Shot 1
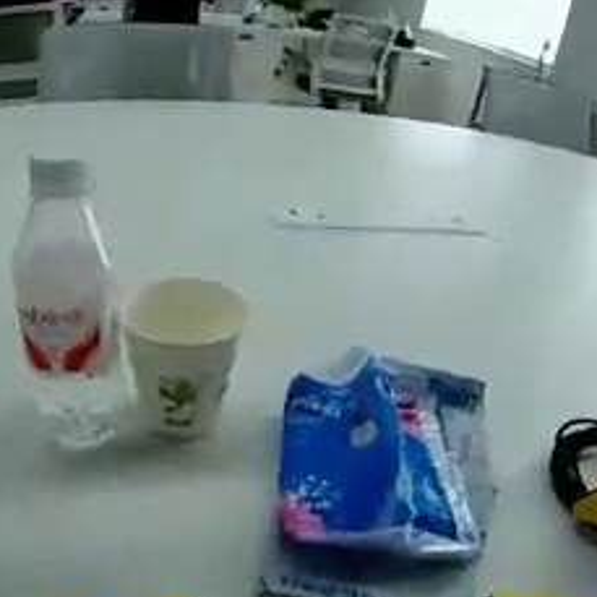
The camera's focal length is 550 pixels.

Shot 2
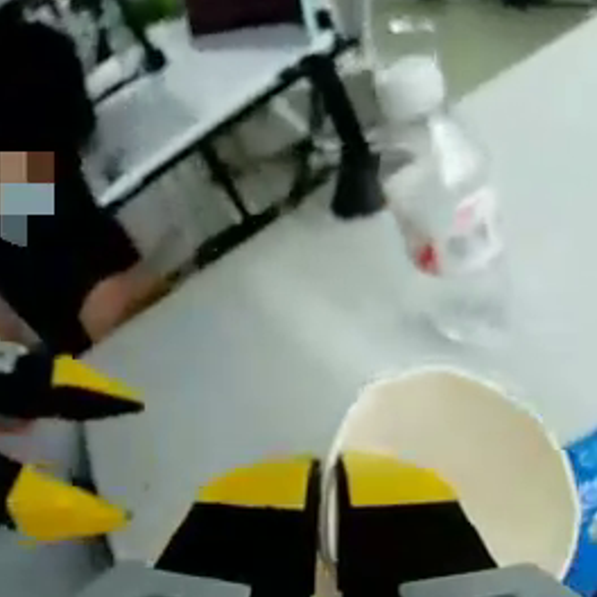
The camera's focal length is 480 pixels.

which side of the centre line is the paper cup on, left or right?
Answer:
Right
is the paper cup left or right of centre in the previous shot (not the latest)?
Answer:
Left
